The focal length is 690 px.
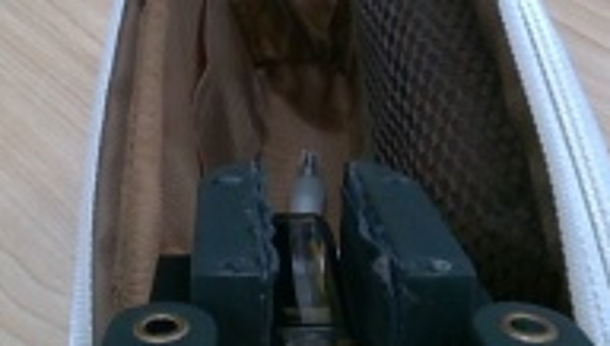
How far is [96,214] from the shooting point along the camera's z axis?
0.374 feet

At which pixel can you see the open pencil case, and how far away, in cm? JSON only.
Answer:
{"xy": [592, 211], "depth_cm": 10.7}

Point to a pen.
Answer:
(306, 274)

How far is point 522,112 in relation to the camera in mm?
121

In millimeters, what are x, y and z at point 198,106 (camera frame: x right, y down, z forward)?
(-28, -17, 177)

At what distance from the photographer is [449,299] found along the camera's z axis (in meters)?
0.08

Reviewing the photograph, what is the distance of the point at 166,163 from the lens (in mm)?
139

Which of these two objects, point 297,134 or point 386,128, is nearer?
point 386,128

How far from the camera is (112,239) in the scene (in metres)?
0.12

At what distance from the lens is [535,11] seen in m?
0.13

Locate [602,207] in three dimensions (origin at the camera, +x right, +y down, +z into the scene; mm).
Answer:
(44, 5, 108)

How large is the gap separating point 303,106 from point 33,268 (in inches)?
4.37

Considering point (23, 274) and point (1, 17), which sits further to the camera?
point (1, 17)

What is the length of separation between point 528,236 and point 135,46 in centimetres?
8.9

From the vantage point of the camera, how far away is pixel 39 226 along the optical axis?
0.23 m

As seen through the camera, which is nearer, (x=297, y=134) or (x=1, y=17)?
(x=297, y=134)

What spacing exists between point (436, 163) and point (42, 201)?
0.15m

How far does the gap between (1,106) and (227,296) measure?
8.83 inches

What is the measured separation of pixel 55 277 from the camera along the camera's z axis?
0.737ft
